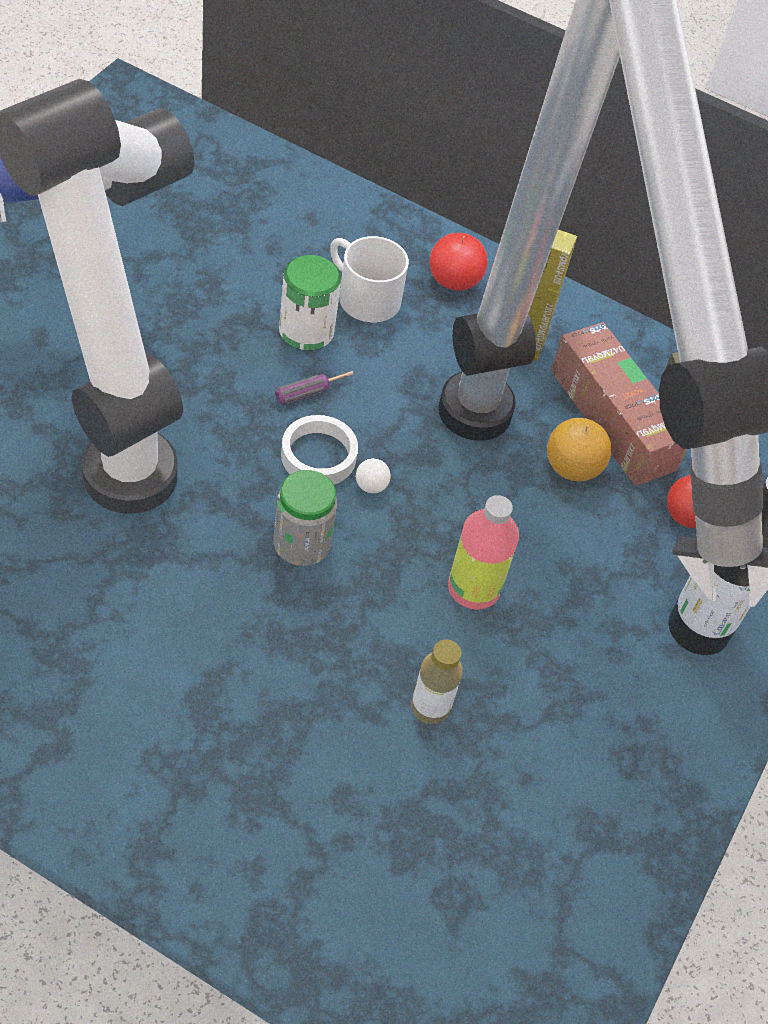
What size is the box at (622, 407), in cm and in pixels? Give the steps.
Actual size ≈ 22.6 cm
Endpoints: (568, 333), (671, 472)
Size in pixels = √((671 − 568)² + (472 − 333)²) = 173 px
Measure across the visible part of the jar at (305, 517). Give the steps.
Actual size ≈ 6.6 cm
Endpoints: (276, 515), (334, 520)
Size in pixels = √((334 − 276)² + (520 − 515)²) = 58 px
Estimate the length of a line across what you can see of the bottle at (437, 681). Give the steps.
Actual size ≈ 4.3 cm
Endpoints: (419, 676), (457, 687)
Size in pixels = √((457 − 419)² + (687 − 676)²) = 40 px
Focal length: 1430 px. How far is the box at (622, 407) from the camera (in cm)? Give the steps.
Distance from the camera = focal length × actual size ÷ size in pixels = 1430 × 22.6 ÷ 173 = 186.8 cm
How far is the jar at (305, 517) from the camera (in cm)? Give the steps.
Distance from the camera = focal length × actual size ÷ size in pixels = 1430 × 6.6 ÷ 58 = 162.7 cm
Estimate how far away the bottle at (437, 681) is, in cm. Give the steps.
Distance from the camera = focal length × actual size ÷ size in pixels = 1430 × 4.3 ÷ 40 = 153.7 cm
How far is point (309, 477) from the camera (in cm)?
164.0
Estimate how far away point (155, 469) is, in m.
1.711
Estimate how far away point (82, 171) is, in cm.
142.2
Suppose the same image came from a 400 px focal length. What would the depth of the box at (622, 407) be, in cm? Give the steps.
Distance from the camera = focal length × actual size ÷ size in pixels = 400 × 22.6 ÷ 173 = 52.3 cm
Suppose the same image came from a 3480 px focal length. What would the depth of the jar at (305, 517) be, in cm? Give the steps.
Distance from the camera = focal length × actual size ÷ size in pixels = 3480 × 6.6 ÷ 58 = 396.0 cm
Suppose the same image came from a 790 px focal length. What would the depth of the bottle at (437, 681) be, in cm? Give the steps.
Distance from the camera = focal length × actual size ÷ size in pixels = 790 × 4.3 ÷ 40 = 84.9 cm
